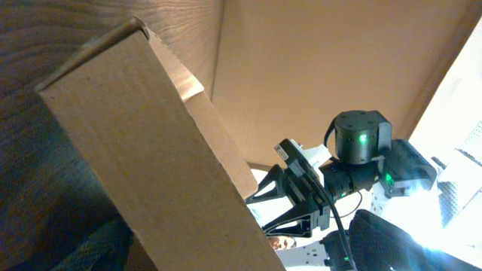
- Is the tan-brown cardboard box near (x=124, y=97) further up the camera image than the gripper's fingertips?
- Yes.
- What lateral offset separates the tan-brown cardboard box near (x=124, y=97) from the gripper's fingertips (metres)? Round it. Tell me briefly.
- Close to 0.03m left.
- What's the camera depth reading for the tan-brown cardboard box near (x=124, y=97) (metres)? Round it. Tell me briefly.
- Depth: 0.07m.
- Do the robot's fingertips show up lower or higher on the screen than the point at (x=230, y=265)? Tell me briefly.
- In the picture, the robot's fingertips appear higher than the point at (x=230, y=265).
